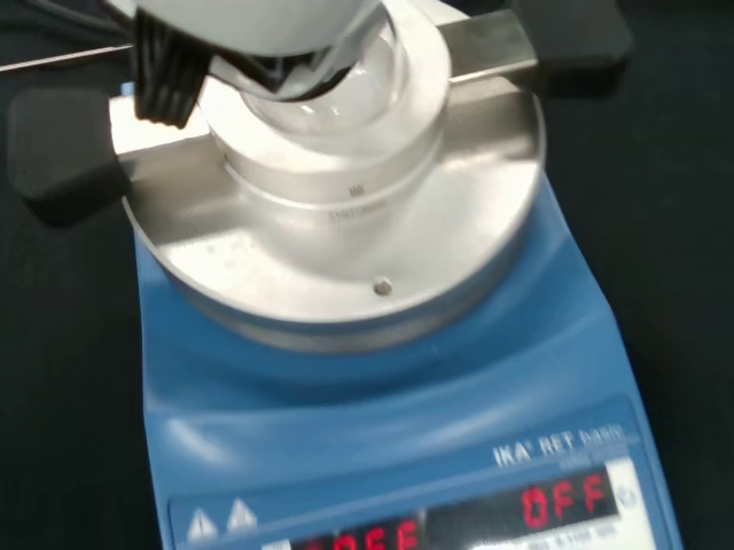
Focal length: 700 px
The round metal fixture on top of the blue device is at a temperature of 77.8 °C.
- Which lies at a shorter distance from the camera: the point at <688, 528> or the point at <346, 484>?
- The point at <346, 484>
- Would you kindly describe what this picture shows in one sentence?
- A blue IKA RET basic device with red digital displays sits on a dark background, with a round silver metal fixture with black-ended handles on top and part of a white and black gripper above it.
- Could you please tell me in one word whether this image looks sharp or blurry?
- Blurry
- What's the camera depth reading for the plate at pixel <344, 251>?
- 221 mm
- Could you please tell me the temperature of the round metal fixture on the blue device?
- 77.8 °C
